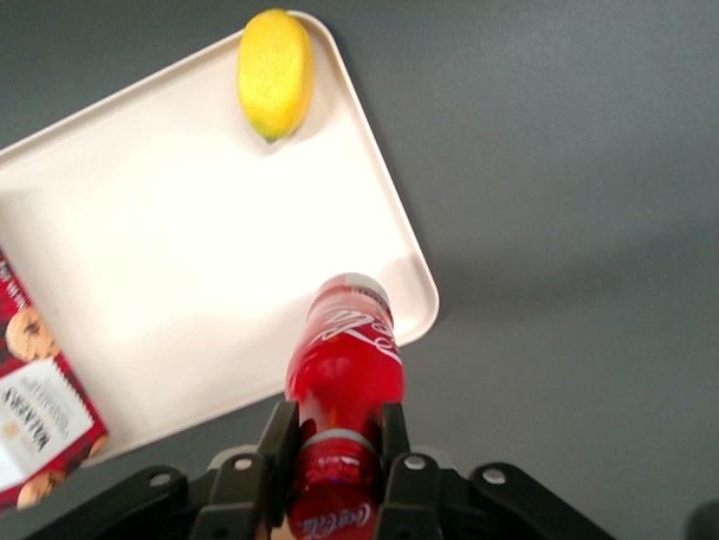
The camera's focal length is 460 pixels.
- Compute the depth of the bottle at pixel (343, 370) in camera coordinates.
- ~0.162 m
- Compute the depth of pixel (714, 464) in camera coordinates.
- ~0.391 m
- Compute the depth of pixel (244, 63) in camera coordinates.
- ~0.300 m
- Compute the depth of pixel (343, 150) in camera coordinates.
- ~0.349 m
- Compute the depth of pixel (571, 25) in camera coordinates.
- ~0.328 m
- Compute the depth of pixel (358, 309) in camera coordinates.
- ~0.202 m
